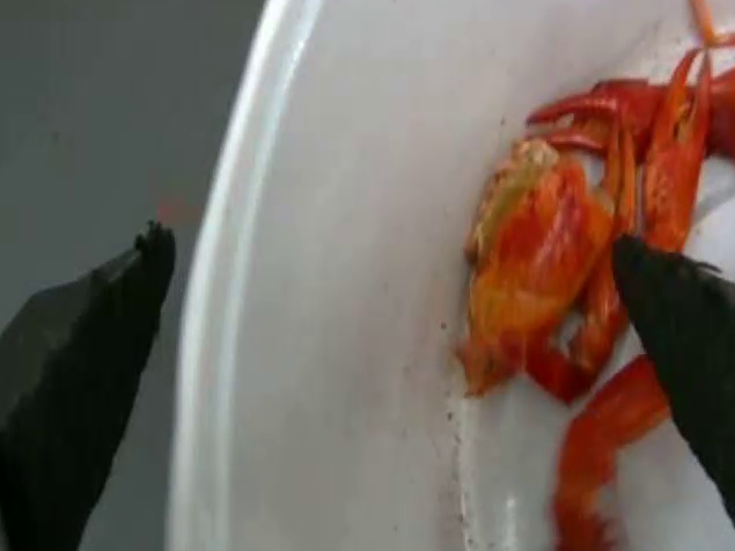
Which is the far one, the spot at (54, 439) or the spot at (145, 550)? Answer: the spot at (145, 550)
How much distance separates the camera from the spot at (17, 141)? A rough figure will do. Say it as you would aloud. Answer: eighteen centimetres
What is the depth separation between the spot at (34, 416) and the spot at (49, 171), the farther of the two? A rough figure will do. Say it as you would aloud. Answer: ten centimetres
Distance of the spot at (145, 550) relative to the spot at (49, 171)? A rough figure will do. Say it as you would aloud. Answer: ten centimetres
